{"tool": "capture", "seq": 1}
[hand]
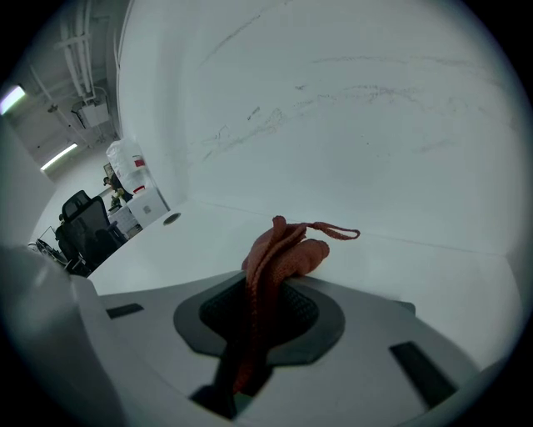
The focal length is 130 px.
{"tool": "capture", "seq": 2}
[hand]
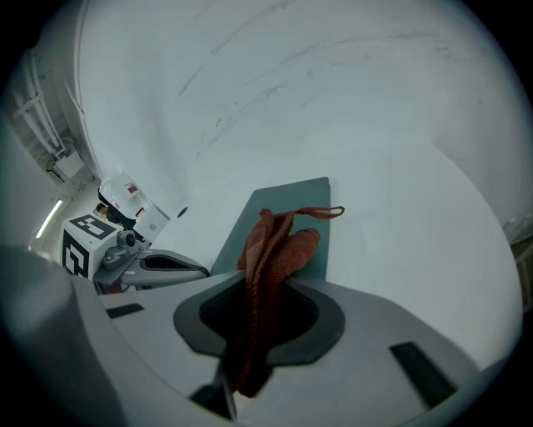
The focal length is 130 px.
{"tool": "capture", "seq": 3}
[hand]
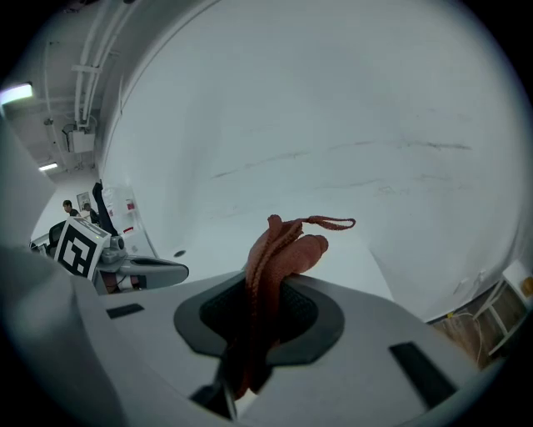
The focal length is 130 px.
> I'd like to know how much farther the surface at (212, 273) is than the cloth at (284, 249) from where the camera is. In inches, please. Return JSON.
{"result_in": 11.5}
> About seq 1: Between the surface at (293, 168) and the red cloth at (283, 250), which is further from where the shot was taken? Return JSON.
{"result": "surface at (293, 168)"}
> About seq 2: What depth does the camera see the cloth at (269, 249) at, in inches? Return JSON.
{"result_in": 3.7}
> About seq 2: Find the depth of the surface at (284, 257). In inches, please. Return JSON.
{"result_in": 3.7}
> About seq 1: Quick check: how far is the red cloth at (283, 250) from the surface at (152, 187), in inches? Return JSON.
{"result_in": 50.0}
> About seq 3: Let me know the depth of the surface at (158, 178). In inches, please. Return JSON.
{"result_in": 24.1}
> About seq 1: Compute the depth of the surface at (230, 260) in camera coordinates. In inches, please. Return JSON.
{"result_in": 6.9}
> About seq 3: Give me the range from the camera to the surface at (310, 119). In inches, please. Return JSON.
{"result_in": 11.6}
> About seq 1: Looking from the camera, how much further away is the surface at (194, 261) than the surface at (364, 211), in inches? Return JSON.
{"result_in": 2.1}
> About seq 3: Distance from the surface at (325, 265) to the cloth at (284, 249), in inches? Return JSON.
{"result_in": 11.3}
